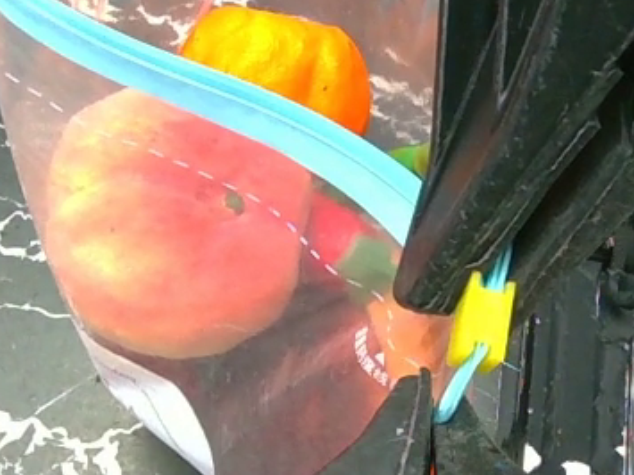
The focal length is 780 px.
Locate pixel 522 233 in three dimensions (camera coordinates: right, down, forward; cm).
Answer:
(3.5, -0.1, 12.8)

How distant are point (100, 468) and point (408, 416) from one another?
28.9 centimetres

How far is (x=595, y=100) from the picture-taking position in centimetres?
10.7

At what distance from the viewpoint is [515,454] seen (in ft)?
1.31

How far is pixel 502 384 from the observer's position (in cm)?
41.4

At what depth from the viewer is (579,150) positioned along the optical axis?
0.373 ft

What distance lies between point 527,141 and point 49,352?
12.86 inches

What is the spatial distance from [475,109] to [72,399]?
307 mm

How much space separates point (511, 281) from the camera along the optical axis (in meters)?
0.13

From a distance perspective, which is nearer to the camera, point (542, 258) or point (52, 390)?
point (542, 258)

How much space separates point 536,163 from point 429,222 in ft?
0.08

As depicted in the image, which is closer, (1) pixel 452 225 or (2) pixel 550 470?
(1) pixel 452 225

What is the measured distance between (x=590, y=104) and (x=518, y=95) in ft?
0.03

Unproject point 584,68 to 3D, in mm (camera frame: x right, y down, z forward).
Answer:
(37, -23, 104)

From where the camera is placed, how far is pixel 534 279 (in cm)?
12.6

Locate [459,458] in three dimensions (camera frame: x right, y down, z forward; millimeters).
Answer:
(19, 29, 99)

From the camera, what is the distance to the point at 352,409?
0.19 meters

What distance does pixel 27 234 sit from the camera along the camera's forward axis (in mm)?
412

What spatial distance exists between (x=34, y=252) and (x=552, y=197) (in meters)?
0.34

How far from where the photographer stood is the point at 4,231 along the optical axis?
0.41 metres
